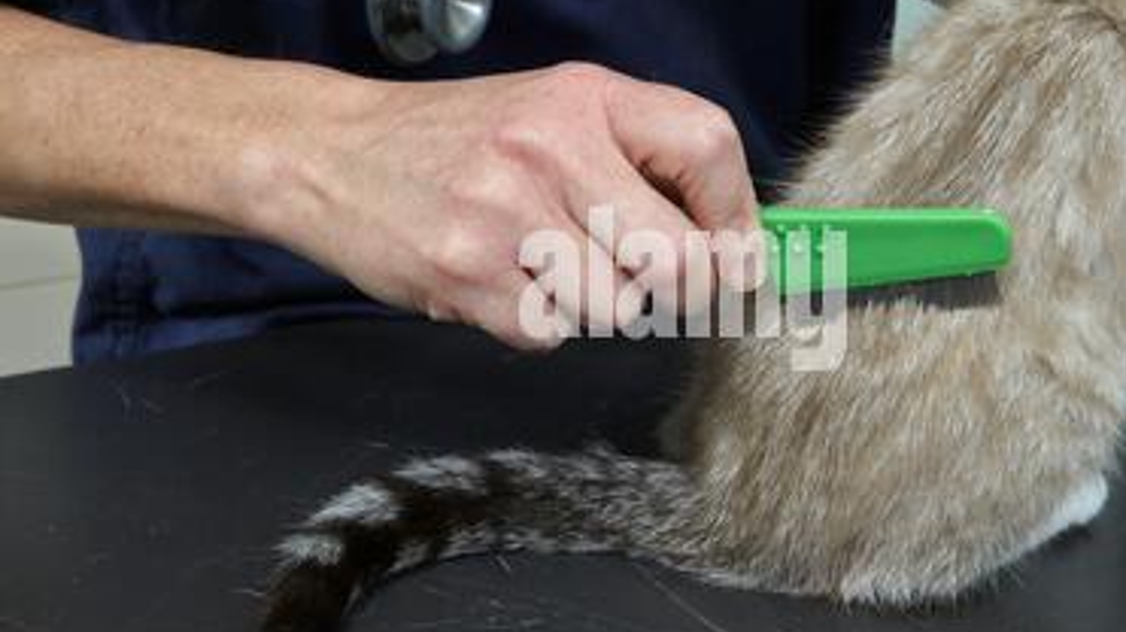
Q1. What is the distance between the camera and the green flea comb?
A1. 744 millimeters

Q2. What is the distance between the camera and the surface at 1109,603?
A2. 758 millimeters

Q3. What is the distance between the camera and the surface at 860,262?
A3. 746 millimeters

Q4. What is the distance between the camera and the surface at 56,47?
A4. 802 millimeters

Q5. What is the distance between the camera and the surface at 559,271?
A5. 723 millimeters

